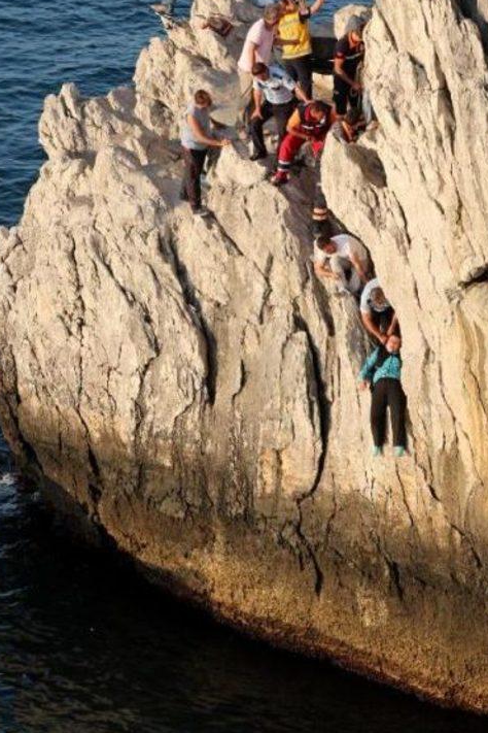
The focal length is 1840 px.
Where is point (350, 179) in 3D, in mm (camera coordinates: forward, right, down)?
(34624, 2004, -3505)

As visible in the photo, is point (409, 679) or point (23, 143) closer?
point (409, 679)

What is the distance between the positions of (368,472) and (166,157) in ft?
29.3

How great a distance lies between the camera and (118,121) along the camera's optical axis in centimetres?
4178

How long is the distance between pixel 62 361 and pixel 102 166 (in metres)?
4.30

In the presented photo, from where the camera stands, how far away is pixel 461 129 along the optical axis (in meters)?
31.8

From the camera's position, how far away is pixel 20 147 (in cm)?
5596

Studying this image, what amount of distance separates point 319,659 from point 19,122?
25.3 m

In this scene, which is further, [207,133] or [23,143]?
[23,143]

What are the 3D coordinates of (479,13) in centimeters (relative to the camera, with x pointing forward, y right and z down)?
(3218, 411, -616)

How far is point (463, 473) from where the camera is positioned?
34.6 m

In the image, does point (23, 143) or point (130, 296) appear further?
point (23, 143)

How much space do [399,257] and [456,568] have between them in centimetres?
625

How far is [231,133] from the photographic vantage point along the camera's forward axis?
38577 millimetres

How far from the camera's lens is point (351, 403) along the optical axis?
119 ft

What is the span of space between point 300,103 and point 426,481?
8.21 meters

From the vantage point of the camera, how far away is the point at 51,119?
41.9 m

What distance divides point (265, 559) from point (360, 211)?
7858 mm

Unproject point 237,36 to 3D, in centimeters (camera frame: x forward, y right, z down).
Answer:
(4183, -15, -748)

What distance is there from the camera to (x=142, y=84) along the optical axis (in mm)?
42060

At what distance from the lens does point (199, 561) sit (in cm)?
3903
